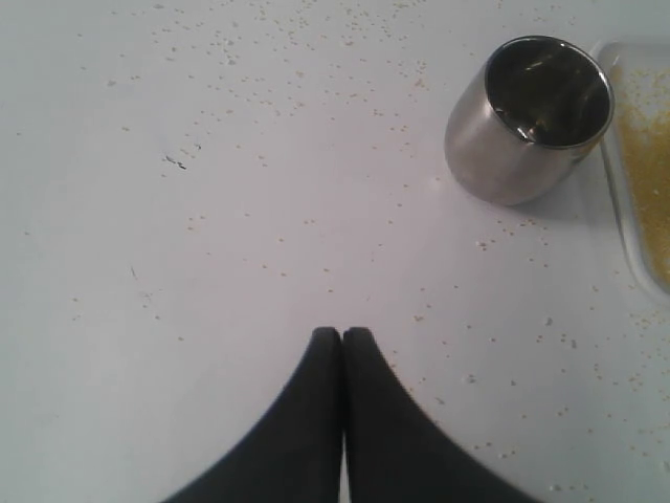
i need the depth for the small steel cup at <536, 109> The camera is 295 millimetres from the small steel cup at <536, 109>.
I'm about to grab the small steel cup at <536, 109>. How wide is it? Roughly 64 millimetres.
